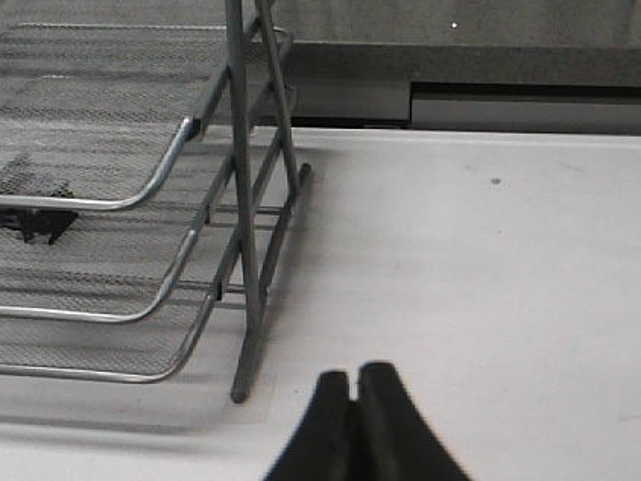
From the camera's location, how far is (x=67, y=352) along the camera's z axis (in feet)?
1.715

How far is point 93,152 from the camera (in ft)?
1.444

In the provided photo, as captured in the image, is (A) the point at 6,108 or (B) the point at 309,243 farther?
(B) the point at 309,243

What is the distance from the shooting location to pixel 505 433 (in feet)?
1.498

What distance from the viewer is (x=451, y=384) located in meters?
0.489

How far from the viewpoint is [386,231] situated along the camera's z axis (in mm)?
625

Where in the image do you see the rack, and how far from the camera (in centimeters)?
(96,201), 39.2 centimeters

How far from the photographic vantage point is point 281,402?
0.485 meters

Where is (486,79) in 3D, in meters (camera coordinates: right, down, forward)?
(0.159, -0.154, 0.706)

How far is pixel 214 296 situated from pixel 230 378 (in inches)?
2.81

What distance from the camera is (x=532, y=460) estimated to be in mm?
441

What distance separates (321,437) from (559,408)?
41.5 cm

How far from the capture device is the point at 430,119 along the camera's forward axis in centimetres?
74.7

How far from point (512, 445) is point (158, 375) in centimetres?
21.5

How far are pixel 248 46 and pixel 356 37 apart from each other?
244 millimetres

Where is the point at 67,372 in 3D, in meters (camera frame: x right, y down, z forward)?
(-0.150, 0.078, 0.455)

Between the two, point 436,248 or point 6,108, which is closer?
point 6,108

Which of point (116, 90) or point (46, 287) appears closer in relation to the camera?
point (116, 90)
